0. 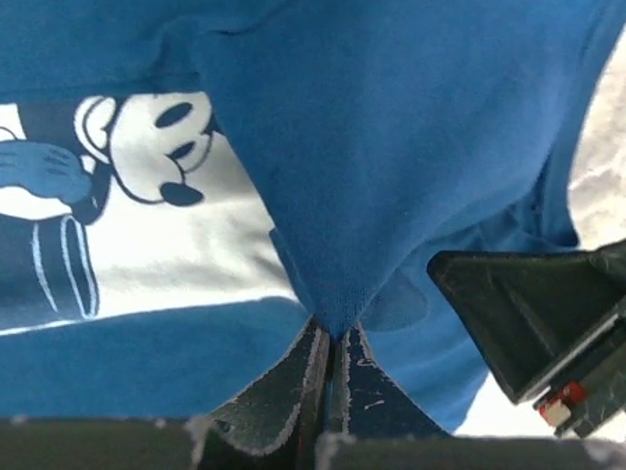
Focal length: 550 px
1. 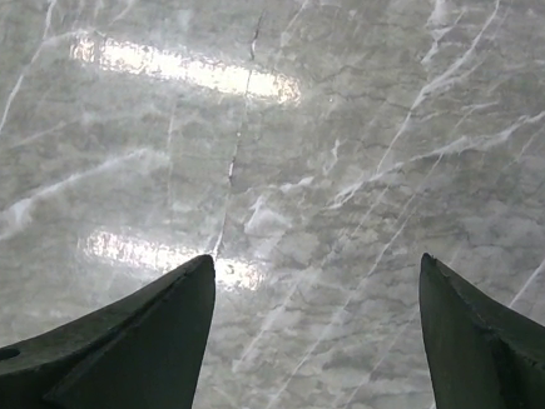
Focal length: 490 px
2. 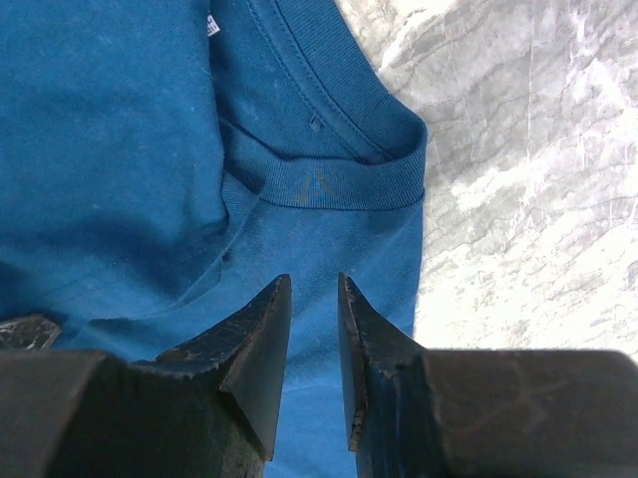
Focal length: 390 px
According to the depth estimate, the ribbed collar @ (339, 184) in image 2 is 16 centimetres from the camera.
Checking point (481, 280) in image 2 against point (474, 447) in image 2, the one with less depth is point (474, 447) in image 2.
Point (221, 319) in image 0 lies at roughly 23 centimetres from the camera.
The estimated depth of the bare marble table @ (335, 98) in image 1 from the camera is 26 centimetres.
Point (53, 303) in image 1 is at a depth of 30 centimetres.
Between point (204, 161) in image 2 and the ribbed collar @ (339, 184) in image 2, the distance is 5 centimetres.
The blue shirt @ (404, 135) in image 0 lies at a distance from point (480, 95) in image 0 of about 5 centimetres.
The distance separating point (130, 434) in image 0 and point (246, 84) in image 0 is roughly 17 centimetres.
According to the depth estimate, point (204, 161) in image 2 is 15 centimetres from the camera.
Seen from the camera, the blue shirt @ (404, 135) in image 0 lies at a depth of 20 centimetres.
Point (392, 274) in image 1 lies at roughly 26 centimetres from the camera.
